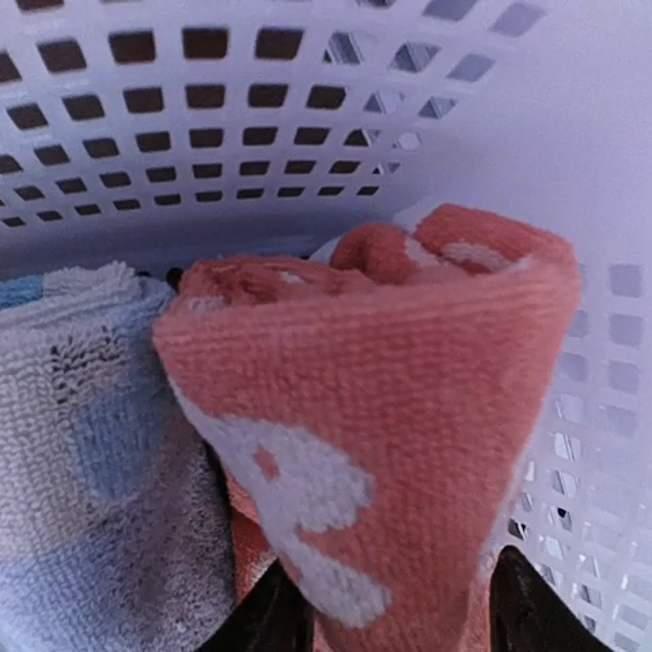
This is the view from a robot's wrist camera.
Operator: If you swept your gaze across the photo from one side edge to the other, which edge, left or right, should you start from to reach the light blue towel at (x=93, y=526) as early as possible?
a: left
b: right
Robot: a
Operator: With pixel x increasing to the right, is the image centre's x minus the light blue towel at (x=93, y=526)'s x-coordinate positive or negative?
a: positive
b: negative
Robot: a
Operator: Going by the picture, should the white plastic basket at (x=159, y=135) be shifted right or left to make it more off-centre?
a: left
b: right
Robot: a
